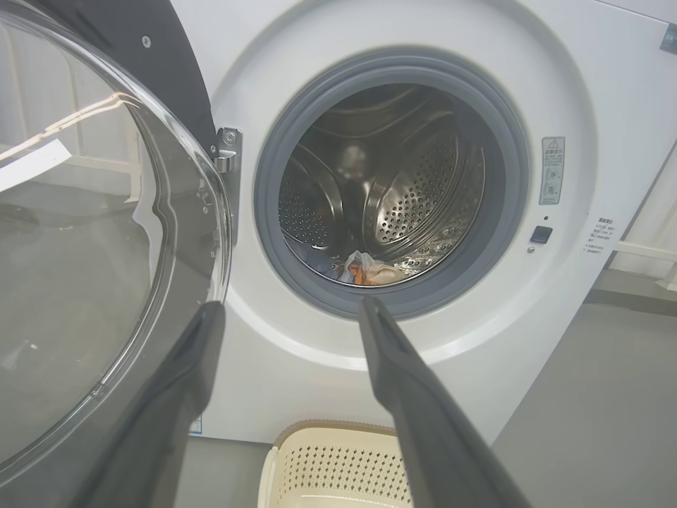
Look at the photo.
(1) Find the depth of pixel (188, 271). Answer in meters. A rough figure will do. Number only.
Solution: 0.28
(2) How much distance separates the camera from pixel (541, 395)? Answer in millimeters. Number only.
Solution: 838
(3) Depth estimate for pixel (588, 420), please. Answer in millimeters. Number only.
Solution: 798
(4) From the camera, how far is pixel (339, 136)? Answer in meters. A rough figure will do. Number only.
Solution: 0.69
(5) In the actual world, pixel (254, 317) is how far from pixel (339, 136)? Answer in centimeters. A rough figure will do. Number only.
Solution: 41
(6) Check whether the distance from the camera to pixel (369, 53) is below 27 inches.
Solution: yes
